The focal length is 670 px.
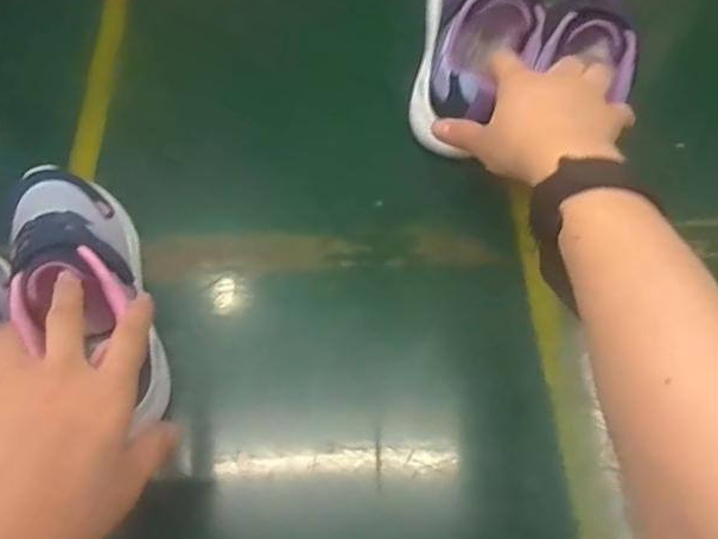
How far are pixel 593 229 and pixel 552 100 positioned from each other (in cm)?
12.9

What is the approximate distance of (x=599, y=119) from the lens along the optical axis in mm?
410

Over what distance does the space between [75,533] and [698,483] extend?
23.4 centimetres

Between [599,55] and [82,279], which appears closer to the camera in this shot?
[82,279]

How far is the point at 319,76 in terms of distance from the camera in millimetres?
763

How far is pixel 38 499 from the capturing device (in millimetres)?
267

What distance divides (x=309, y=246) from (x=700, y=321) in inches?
11.40

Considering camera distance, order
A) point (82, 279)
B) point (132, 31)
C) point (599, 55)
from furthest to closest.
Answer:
point (132, 31), point (599, 55), point (82, 279)

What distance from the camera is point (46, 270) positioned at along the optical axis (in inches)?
14.95

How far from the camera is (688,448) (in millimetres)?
242

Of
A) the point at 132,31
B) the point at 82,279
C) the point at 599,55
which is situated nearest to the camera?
the point at 82,279

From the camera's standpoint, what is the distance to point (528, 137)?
39.2cm

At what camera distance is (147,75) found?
657mm

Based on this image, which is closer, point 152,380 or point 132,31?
point 152,380

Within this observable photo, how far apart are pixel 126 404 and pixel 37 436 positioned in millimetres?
47

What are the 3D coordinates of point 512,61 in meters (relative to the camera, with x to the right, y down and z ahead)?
(0.100, -0.141, 0.454)

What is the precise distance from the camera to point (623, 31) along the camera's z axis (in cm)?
48.7

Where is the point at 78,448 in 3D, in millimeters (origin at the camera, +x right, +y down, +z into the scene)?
(-123, 77, 287)

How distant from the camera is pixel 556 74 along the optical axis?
440mm

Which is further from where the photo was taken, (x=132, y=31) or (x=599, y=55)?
(x=132, y=31)

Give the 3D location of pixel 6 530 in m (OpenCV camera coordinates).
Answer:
(-0.138, 0.100, 0.255)

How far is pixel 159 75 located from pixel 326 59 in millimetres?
197
